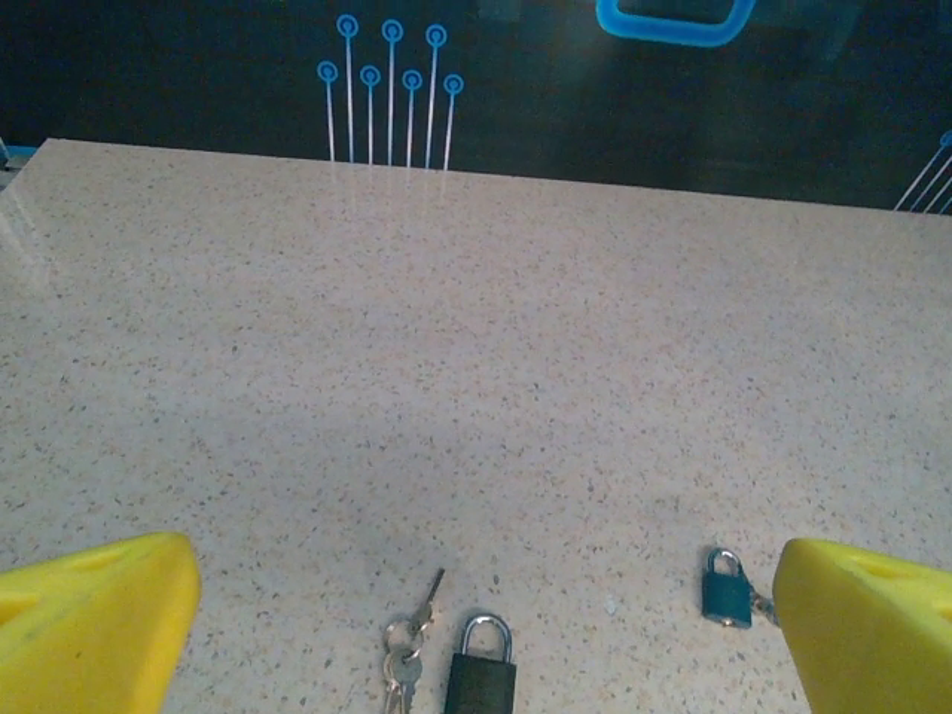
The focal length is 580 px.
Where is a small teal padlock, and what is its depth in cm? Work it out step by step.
Location: (728, 588)
Opposite edges: (702, 588), (751, 588)
Size in pixels = 751 − 702 = 49 px
Physical size ≈ 2.8 cm
Depth = focal length × physical size / size in pixels = 580 × 2.8 / 49 = 33.1 cm
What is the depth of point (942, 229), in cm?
62.5
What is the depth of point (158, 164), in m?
0.528
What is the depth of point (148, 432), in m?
0.351
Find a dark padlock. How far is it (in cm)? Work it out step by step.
Location: (479, 680)
Opposite edges: (451, 663), (515, 663)
Size in pixels = 515 − 451 = 64 px
Physical size ≈ 3.1 cm
Depth = focal length × physical size / size in pixels = 580 × 3.1 / 64 = 28.1 cm
